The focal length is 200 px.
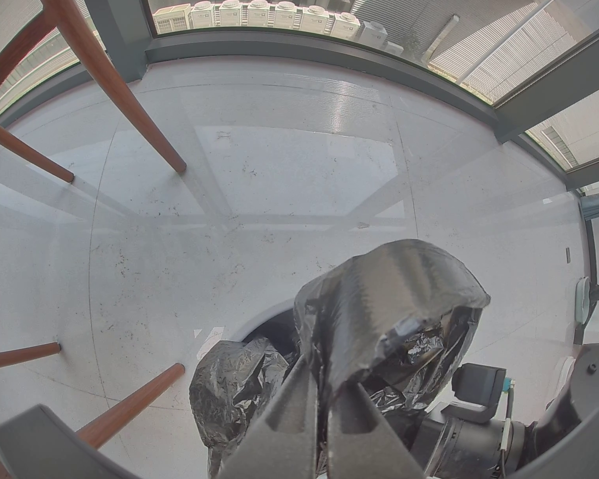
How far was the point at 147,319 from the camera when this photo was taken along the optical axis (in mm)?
350

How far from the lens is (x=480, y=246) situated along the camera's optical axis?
1.692 feet

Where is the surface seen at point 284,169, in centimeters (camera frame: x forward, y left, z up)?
(44.9, 3.4, 15.9)

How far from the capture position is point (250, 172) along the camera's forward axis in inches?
17.15

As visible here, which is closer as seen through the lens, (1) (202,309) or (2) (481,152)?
(1) (202,309)

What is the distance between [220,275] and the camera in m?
0.391

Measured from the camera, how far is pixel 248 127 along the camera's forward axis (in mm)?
451

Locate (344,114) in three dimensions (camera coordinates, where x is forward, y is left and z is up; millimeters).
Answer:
(503, -119, 347)

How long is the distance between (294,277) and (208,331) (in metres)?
0.206

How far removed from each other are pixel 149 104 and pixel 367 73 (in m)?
0.656

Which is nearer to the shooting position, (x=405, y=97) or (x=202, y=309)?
(x=202, y=309)

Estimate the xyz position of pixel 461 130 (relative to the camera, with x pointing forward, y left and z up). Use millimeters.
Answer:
(597, -620, 436)

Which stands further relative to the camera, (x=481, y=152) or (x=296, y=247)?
(x=481, y=152)

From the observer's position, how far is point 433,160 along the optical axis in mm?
534

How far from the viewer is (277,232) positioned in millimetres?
424

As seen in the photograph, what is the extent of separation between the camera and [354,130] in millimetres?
499

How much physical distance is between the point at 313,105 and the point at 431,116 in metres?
0.442

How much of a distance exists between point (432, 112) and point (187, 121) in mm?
781

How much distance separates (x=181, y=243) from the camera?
389 millimetres

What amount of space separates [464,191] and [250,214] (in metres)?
0.664

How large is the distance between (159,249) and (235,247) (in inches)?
6.38
